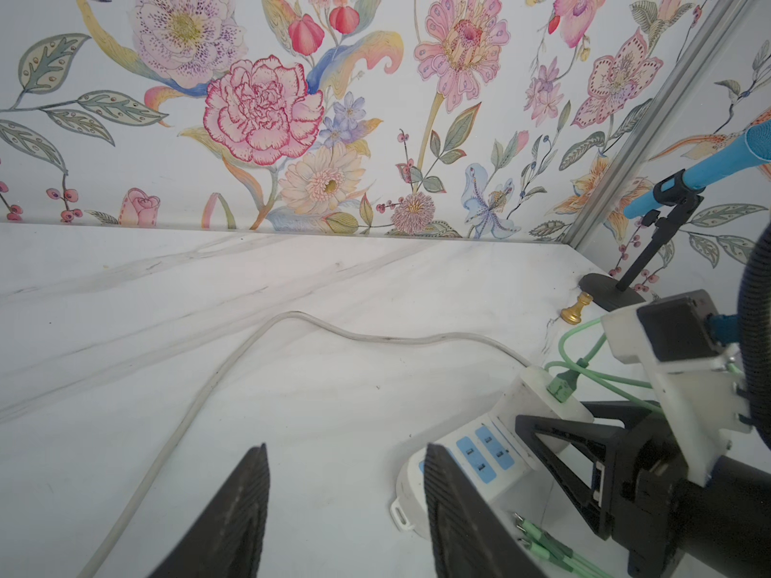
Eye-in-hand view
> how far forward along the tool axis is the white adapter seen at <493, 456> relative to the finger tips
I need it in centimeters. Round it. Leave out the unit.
11
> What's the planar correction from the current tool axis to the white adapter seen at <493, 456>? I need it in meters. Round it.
0.12 to the right, 0.15 down
